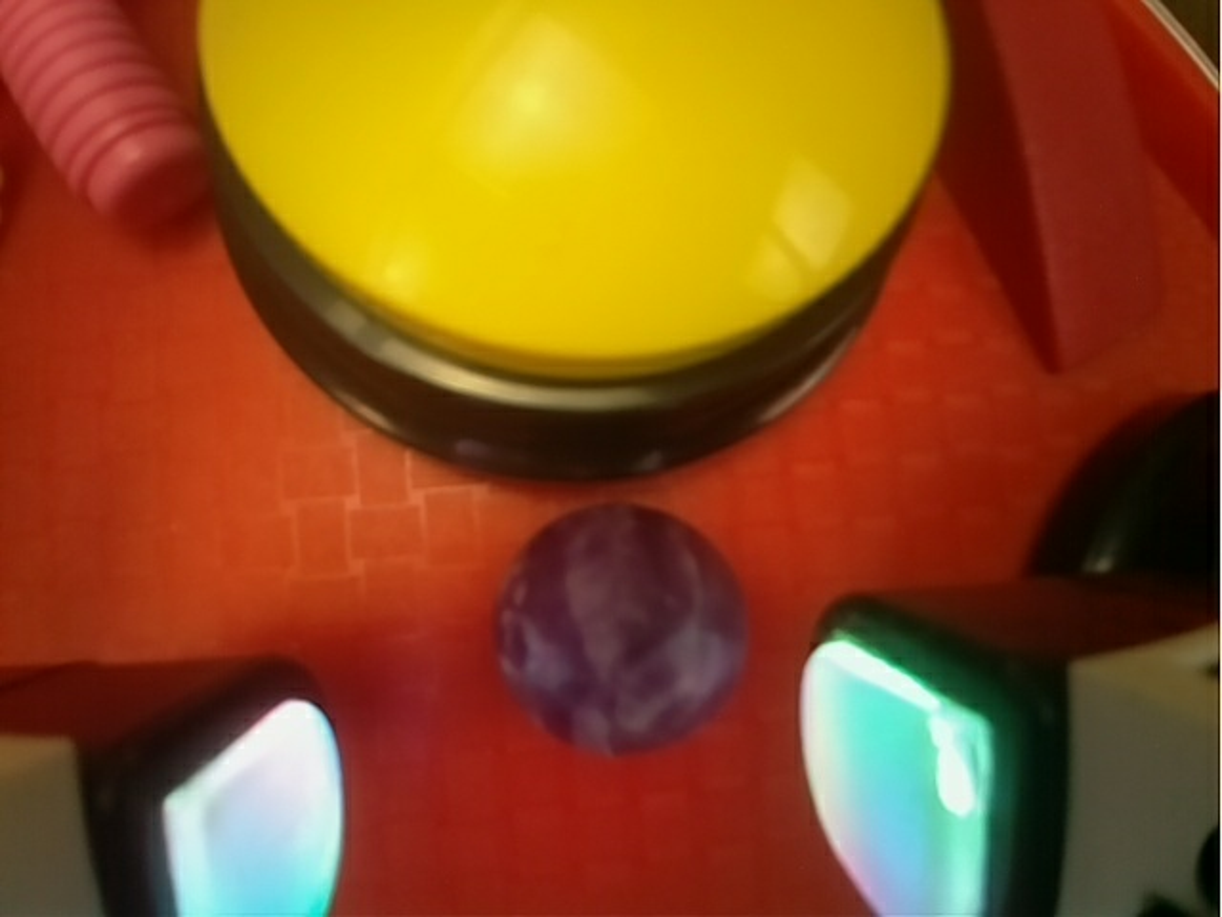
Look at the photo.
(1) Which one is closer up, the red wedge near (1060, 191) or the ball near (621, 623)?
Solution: The ball is in front.
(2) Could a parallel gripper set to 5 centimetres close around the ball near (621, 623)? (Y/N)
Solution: Y.
